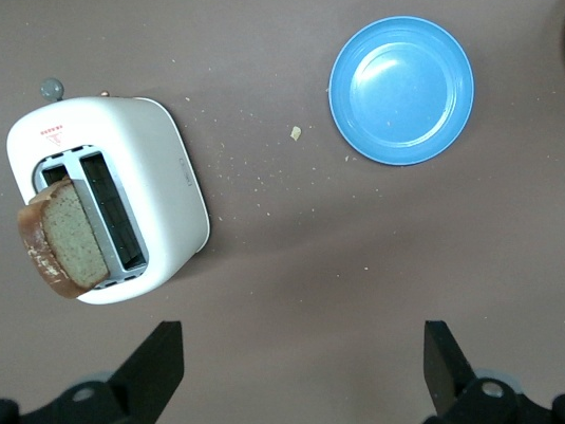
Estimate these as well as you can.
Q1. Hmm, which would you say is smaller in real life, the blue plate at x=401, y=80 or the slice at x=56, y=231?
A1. The slice.

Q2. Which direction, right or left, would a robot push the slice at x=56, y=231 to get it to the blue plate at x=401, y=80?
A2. Right.

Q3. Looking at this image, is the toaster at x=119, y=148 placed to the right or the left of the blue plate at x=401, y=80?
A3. Left.

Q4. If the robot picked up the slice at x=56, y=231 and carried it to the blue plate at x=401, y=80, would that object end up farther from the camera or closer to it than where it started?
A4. Farther.

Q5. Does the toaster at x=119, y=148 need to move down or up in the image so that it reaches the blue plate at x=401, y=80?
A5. Up.

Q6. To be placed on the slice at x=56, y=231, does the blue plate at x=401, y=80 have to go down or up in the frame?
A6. Down.

